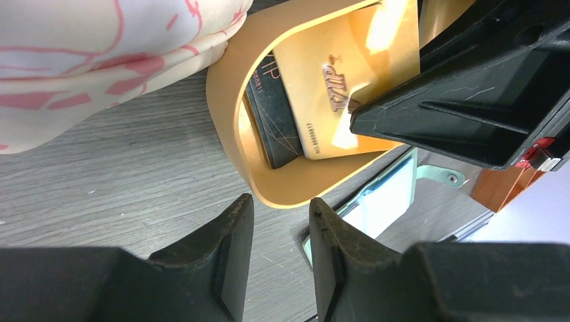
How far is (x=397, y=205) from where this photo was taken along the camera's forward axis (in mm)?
339

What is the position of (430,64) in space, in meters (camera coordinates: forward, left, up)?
(0.148, -0.075, 0.050)

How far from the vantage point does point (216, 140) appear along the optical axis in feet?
0.551

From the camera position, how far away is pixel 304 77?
0.492ft

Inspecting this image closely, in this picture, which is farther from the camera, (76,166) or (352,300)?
(76,166)

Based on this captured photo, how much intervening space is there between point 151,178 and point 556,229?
2.760 ft

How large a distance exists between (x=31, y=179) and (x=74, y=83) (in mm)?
106

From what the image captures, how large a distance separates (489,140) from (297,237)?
0.580 ft

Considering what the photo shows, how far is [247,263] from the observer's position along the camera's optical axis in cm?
12.3

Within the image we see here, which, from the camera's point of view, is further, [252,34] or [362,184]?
[362,184]

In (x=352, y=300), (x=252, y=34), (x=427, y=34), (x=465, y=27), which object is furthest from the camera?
(x=427, y=34)

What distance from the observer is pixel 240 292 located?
0.339 feet

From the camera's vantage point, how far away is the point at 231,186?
19.3 centimetres

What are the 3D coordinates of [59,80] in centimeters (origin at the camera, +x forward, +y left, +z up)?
(5.0, 3.9, 1.4)

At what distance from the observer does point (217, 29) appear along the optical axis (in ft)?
0.255

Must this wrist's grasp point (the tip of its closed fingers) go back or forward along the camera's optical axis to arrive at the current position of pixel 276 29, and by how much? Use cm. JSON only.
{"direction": "back", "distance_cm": 3.8}

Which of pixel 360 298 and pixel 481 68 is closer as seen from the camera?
pixel 360 298

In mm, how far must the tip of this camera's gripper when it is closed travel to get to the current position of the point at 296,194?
22

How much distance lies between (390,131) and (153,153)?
0.125 meters

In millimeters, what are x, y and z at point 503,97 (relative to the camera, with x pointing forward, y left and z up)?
(134, -102, 31)

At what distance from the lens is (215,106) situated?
134mm

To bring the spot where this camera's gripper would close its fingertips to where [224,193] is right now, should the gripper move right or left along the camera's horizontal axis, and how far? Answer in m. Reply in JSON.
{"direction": "left", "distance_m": 0.037}

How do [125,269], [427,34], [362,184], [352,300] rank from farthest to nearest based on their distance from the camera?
[362,184] > [427,34] > [352,300] > [125,269]

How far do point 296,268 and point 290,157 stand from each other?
166 millimetres

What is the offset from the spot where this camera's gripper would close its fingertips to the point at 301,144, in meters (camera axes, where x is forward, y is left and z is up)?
(0.036, -0.013, 0.030)

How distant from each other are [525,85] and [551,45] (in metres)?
0.023

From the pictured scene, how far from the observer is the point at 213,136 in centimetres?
16.5
